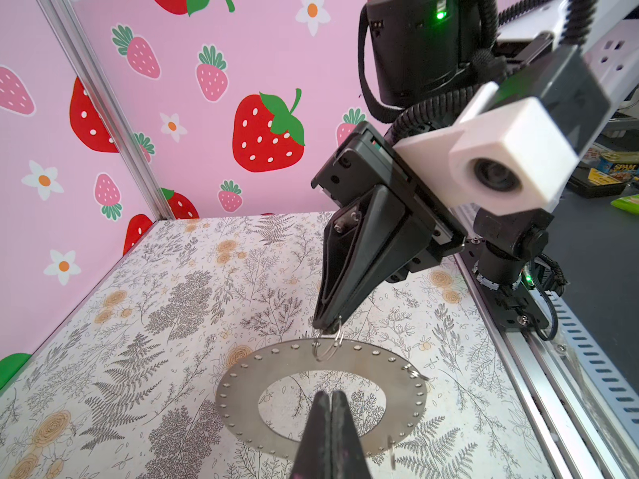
1. Figure out whether the dark bench located at x=632, y=315 or the black box located at x=591, y=187 is nearer the camera.
the dark bench
2. camera-to-spot at pixel x=32, y=317 minus camera-to-spot at pixel x=281, y=426? A rough figure will do. Say it as you would aloud.
sixteen centimetres
3. Give me the depth of the blue tin located at x=628, y=163. A rough figure will do. Say it as you would aloud.
sixty-two centimetres
4. How far off is the spot at pixel x=227, y=41 from whoever took this picture? A rough figure will do. Say it as you would aloud.
fifty-six centimetres
5. The spot at pixel x=32, y=115 — depth? A rough figure will do. Say it as you would aloud.
fifty-one centimetres
6. Depth of the spot at pixel x=369, y=142 from the viewer? A rough figure will do. Say it as you would aloud.
fifteen centimetres
